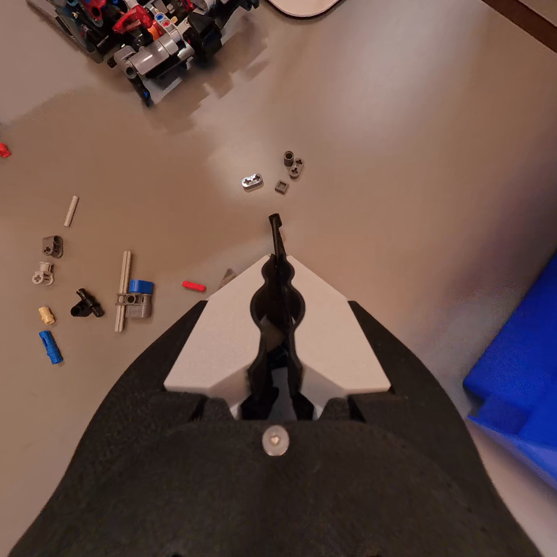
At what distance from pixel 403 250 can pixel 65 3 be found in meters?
0.278

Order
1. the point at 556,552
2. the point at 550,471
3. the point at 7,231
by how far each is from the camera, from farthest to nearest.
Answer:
the point at 7,231
the point at 556,552
the point at 550,471

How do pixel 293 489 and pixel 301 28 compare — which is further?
pixel 301 28

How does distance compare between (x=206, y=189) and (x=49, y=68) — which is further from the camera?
(x=49, y=68)

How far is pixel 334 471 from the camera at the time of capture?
0.147 ft

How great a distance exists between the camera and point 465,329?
15.3 centimetres

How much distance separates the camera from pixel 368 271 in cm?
16.1

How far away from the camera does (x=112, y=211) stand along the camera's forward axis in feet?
0.573

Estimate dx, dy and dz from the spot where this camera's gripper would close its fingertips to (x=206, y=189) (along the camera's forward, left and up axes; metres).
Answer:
(0.023, 0.054, 0.052)

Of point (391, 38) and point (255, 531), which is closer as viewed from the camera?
point (255, 531)

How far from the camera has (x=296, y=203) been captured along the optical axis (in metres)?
0.171

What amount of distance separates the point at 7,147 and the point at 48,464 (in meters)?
0.236

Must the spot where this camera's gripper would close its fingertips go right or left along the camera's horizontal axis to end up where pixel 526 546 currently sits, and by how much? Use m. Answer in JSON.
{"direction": "right", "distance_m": 0.042}

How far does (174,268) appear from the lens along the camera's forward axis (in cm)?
16.7

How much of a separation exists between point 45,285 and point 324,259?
19.9cm

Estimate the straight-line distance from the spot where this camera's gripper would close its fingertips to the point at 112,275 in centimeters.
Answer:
12.1

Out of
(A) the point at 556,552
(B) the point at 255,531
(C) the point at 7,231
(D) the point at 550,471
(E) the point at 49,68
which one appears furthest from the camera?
(E) the point at 49,68

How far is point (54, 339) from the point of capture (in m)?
0.161

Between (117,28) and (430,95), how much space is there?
0.707 feet

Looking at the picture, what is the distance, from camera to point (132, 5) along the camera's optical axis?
139mm

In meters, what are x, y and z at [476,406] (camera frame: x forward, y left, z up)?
(0.145, -0.123, -0.079)

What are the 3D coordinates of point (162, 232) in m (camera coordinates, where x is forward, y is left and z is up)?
(0.171, 0.085, 0.033)

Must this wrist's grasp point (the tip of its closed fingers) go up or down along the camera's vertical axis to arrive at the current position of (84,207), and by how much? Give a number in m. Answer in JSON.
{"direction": "up", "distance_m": 0.039}

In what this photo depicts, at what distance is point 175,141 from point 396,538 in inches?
9.04

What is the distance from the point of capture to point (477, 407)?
145mm

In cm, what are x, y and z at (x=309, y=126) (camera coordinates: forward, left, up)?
(18.0, -2.4, 11.7)

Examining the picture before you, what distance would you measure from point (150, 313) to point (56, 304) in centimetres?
6.9
